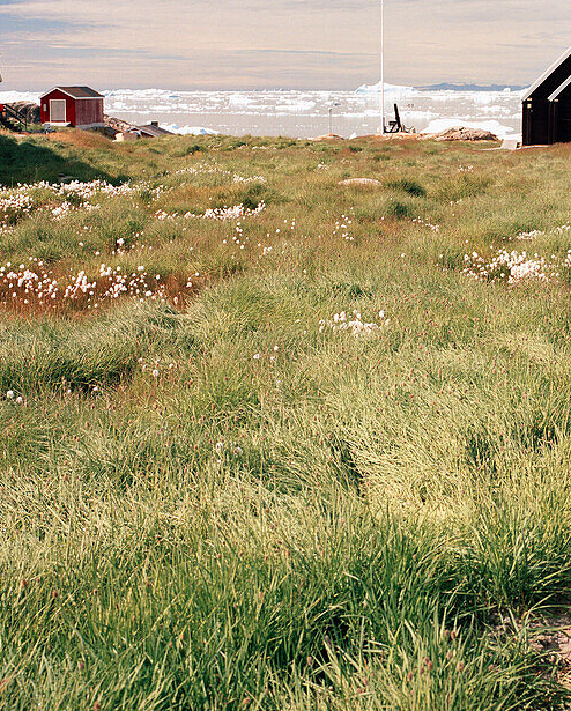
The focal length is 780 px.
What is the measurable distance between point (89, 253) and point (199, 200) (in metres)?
5.30

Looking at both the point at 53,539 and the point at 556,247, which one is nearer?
the point at 53,539

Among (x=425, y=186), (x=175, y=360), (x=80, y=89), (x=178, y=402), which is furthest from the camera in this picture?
(x=80, y=89)

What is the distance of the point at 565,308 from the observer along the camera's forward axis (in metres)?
7.51

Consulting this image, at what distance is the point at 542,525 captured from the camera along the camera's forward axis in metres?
3.54

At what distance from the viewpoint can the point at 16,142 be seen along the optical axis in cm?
3101

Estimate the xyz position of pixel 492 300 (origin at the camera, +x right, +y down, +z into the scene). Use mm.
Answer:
(2112, -567, 7704)

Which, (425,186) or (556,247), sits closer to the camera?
(556,247)

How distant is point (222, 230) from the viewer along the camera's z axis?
498 inches

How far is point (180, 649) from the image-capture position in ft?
9.22

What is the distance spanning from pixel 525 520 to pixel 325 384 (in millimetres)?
2395

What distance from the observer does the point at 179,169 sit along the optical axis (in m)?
26.4

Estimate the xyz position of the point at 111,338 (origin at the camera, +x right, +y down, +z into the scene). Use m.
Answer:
(-1.56, -0.17, 7.21)

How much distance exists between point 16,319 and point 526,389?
533cm

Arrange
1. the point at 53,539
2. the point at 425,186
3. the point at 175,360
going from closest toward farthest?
the point at 53,539
the point at 175,360
the point at 425,186

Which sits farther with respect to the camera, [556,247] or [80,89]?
[80,89]

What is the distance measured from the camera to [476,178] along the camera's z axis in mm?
19929

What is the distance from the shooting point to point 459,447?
166 inches

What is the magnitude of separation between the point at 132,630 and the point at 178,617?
0.54 ft

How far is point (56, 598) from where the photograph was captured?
328 centimetres

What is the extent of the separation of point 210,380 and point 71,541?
232 centimetres

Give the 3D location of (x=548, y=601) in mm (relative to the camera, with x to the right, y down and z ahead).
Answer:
(1146, 1065, 3362)

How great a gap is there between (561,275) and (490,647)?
7026 millimetres
